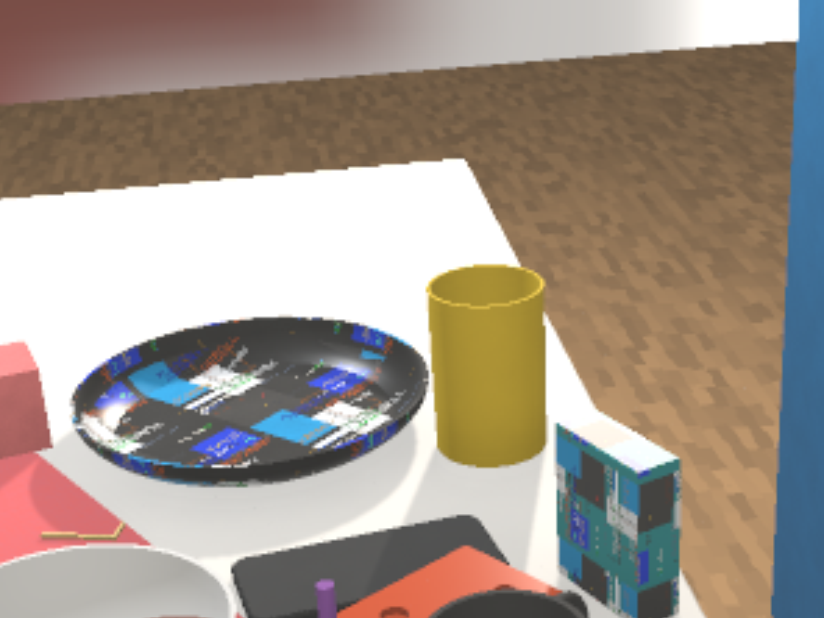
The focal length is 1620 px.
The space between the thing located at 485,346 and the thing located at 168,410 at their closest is 0.4 inches.
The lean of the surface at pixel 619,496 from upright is 0°.
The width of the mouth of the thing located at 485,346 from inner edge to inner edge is 2.6 inches.
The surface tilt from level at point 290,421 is 0°.
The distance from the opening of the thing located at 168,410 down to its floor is 1.0 inches.
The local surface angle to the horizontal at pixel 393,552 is 0°.
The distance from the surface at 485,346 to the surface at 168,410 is 9.7 inches.
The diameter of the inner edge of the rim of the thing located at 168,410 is 8.9 inches.
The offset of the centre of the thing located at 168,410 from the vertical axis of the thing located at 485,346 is 6.3 inches.
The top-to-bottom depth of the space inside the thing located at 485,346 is 4.1 inches.
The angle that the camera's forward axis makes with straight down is 68°.
